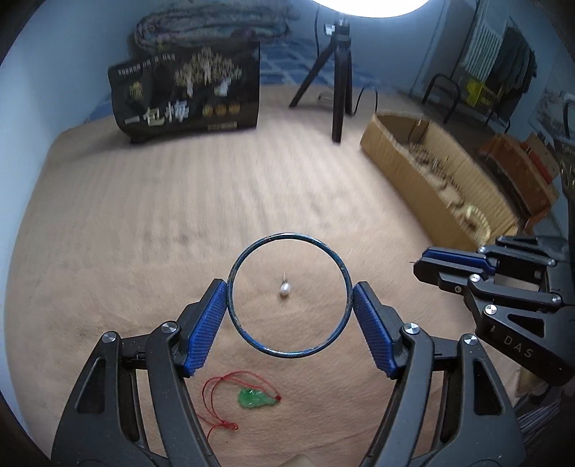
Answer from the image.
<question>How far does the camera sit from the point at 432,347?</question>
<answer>Around 6.0 centimeters.</answer>
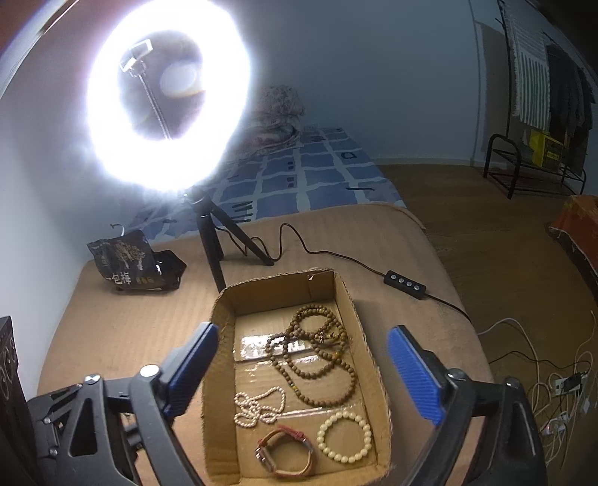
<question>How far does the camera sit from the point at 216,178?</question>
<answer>Around 87.1 centimeters.</answer>
